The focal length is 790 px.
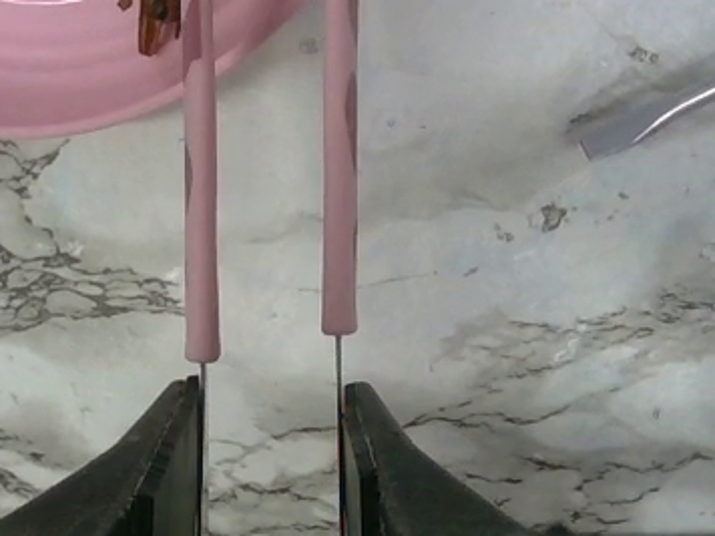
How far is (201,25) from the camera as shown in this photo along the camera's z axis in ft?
0.413

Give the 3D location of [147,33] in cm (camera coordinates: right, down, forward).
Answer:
(-5.0, -5.5, 18.5)

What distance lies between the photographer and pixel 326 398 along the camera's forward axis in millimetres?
230

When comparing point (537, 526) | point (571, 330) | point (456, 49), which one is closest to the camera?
point (456, 49)

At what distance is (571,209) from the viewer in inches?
8.03

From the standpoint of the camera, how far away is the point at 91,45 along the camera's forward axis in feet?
0.644

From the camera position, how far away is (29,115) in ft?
0.611

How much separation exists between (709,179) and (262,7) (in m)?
0.116

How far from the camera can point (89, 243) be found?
22.2cm

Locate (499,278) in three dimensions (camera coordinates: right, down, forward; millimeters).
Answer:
(37, 3, 212)

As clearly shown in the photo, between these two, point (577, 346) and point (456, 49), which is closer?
point (456, 49)

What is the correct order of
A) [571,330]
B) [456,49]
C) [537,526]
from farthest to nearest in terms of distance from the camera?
[537,526] → [571,330] → [456,49]

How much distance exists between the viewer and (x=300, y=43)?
0.197 meters

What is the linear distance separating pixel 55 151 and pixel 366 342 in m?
0.101

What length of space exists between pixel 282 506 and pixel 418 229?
0.328 ft

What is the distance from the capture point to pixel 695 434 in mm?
221

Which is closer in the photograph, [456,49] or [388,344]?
[456,49]

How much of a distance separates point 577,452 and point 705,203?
0.253 feet

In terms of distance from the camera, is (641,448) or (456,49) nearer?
(456,49)

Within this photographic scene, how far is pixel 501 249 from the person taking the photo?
210 millimetres

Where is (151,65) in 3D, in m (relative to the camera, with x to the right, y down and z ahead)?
(-0.050, -0.049, 0.188)

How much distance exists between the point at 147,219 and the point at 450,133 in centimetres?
8.6

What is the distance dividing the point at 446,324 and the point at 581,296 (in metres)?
0.036
